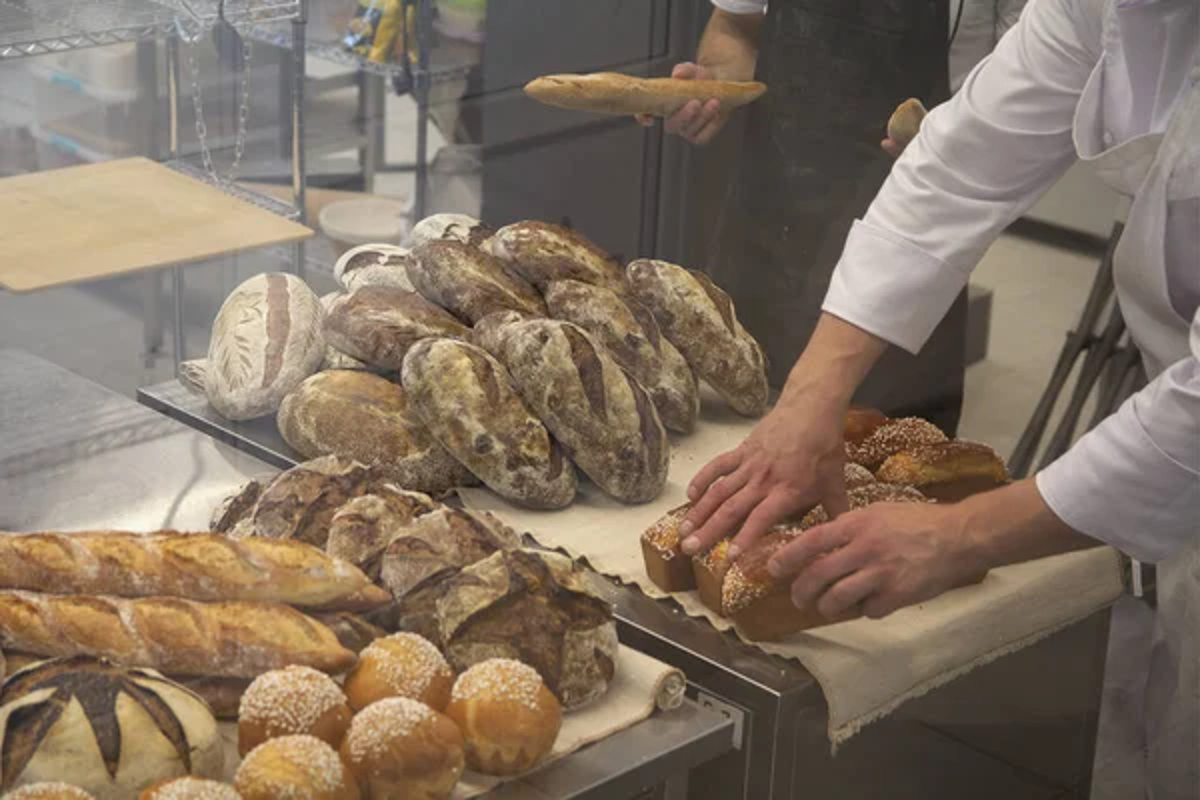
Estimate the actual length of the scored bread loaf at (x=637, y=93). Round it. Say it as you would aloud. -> Thirty-four centimetres.
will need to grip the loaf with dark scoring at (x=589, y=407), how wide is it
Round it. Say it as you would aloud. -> Twelve centimetres.
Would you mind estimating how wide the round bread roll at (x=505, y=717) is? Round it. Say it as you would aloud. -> Ten centimetres.
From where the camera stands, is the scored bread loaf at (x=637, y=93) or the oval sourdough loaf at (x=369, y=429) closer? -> The oval sourdough loaf.
